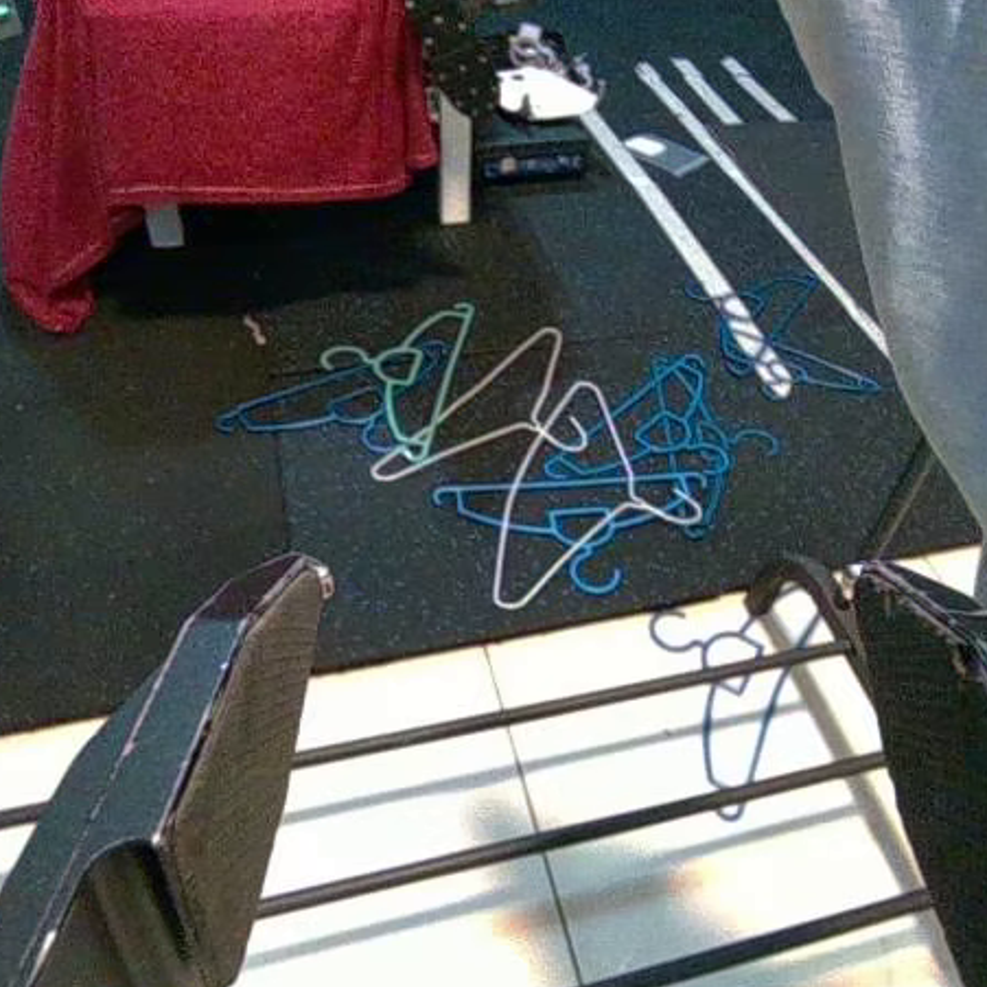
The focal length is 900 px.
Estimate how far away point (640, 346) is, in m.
1.280
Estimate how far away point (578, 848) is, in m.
0.788
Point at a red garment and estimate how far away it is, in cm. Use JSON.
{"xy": [193, 73], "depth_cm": 101.4}
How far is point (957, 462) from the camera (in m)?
0.272
